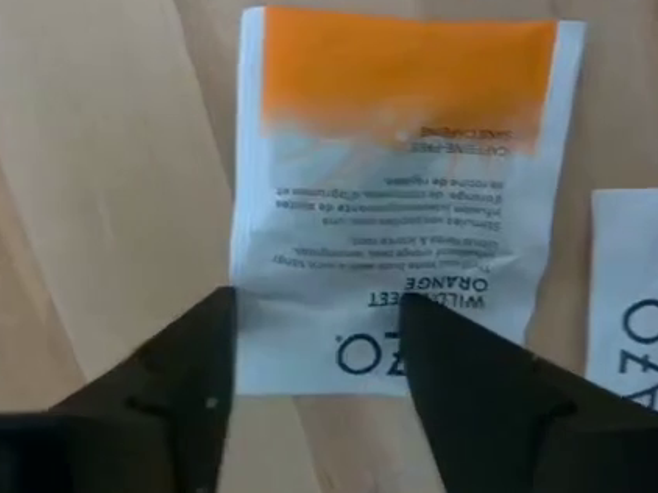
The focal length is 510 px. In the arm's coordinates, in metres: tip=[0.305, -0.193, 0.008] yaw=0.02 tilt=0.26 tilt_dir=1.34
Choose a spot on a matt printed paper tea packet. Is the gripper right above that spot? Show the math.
Matt printed paper tea packet: at (398, 197)
Going straight down, the gripper lands at: (323, 312)
Error right in the image ≈ 0.014 m
Error up in the image ≈ 0.025 m
Image right, in the arm's axes = (cos(yaw), sin(yaw)) = (cos(0.02), sin(0.02)) = (1.000, 0.020)
Image up, in the arm's axes = (-sin(yaw), cos(yaw)) = (-0.020, 1.000)
Move = error right × image right + error up × image up = 0.014 × (1.000, 0.020) + 0.025 × (-0.020, 1.000) = (0.013, 0.025) m
Target = tip + move = (0.305, -0.193) + (0.013, 0.025) = (0.318, -0.168) m
Length of the move = √(0.013² + 0.025²) = 0.028 m
Lined up (within 0.02 m)? 0.028 ≥ 0.02, so no
